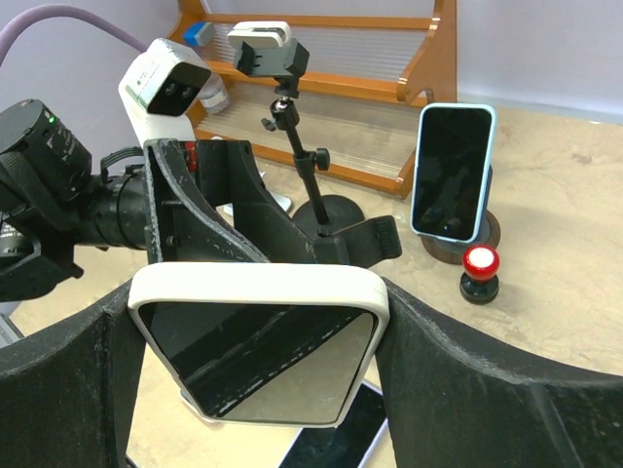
### If the robot was trying to centre the phone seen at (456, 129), did its aim overshoot to the right?
no

### If a gradient fades the image to black at its top edge, which of the red knob or the phone would be dimmed more?
the phone

### Between saying the phone is on the photo's right and saying it is on the photo's left, which is accurate, the second or the first?
the first

### Is the red knob more likely than the phone to fit entirely within the robot hand?
yes

### Photographed from the same distance, which would take up more pixels in the image, the phone or the red knob?
the phone

